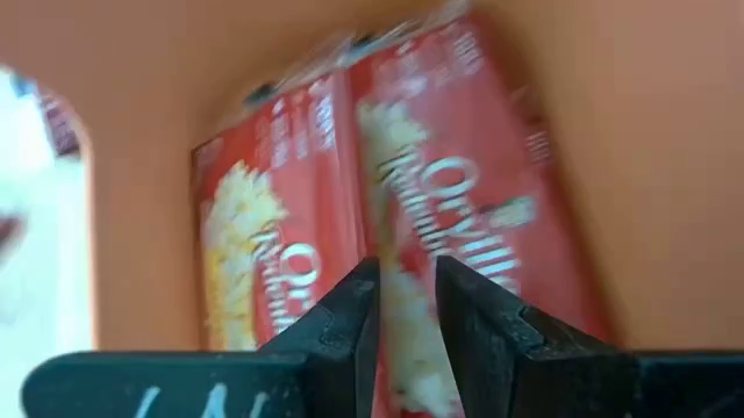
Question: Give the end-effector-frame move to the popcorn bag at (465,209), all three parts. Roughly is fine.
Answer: 2 cm right, 1 cm up, 2 cm forward.

